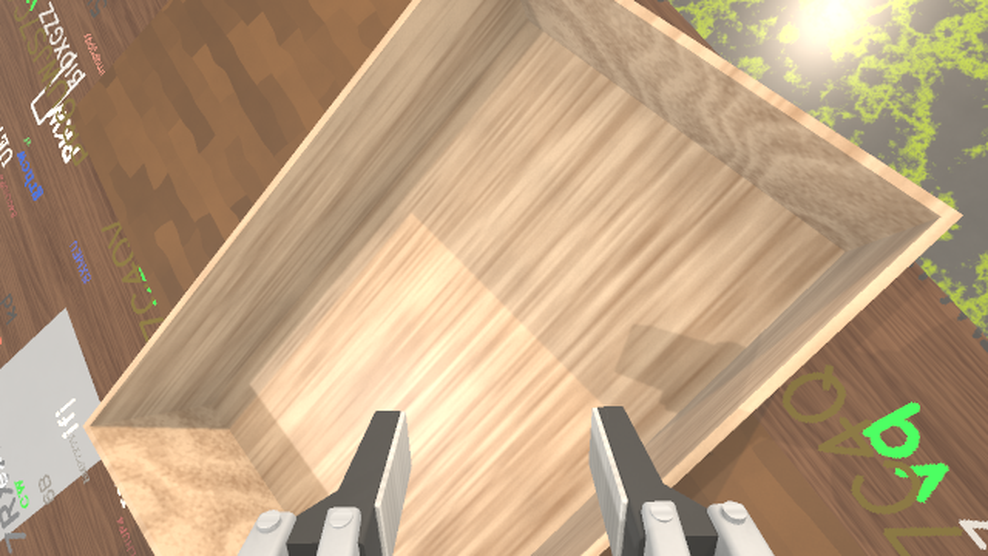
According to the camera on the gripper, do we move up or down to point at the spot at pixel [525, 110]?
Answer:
up
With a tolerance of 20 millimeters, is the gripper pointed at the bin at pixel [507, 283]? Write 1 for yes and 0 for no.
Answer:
1
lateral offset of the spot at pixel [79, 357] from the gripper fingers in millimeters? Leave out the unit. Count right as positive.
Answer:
-298
